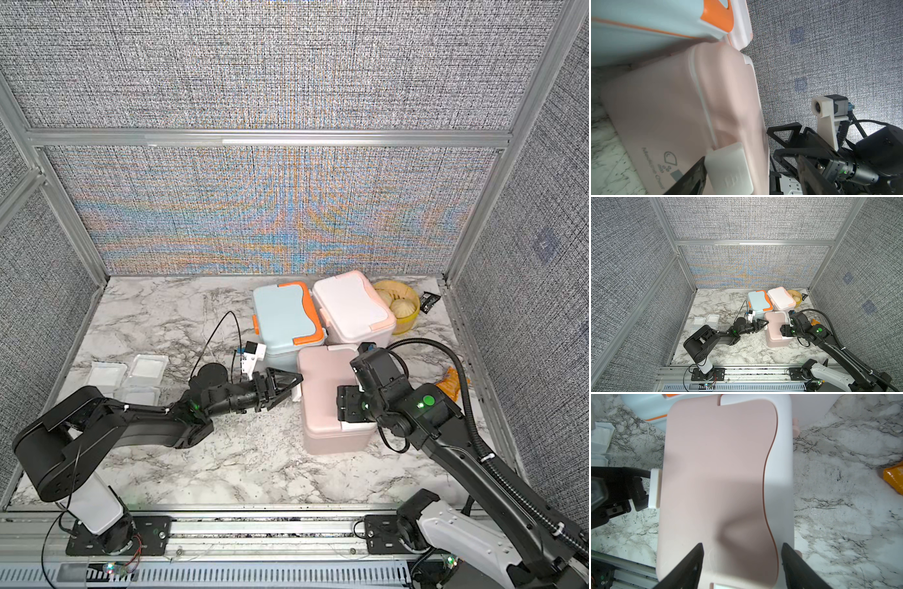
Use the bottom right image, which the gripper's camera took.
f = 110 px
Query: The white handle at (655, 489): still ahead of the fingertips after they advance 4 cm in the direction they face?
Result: yes
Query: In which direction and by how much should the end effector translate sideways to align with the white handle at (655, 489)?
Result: 111 mm left to line up with the white handle at (655, 489).
